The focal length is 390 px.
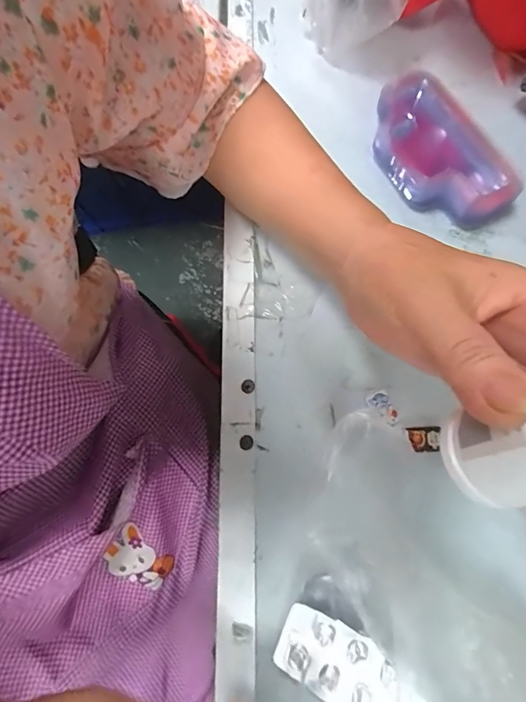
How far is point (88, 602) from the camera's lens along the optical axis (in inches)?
13.59

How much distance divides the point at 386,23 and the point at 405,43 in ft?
0.232

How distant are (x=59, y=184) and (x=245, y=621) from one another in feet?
0.883

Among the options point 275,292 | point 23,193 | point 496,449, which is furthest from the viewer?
point 275,292

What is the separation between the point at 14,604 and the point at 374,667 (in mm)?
242

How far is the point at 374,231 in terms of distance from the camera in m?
0.191

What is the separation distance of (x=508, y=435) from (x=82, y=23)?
0.717 feet

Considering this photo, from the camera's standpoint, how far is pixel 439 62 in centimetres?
34.5

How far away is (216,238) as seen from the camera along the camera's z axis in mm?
994

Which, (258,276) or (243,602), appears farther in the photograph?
(258,276)

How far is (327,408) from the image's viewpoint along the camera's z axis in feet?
0.944

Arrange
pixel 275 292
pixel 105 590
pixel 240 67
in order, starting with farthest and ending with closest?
pixel 105 590 > pixel 275 292 > pixel 240 67

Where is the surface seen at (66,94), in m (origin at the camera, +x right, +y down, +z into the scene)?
(-0.086, -0.113, 0.163)

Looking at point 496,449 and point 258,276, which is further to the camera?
point 258,276

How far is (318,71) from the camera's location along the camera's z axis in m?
0.353

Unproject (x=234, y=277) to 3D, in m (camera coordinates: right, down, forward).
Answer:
(-0.022, -0.061, 0.307)

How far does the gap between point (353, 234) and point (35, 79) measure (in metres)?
0.153

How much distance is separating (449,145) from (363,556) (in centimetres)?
31.2

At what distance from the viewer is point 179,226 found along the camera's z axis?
101.0 cm

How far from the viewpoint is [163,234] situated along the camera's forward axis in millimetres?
1012

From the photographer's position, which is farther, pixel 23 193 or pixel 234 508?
pixel 234 508

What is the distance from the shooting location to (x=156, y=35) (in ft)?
0.612

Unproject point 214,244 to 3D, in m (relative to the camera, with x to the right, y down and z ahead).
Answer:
(-0.125, -0.282, 0.995)
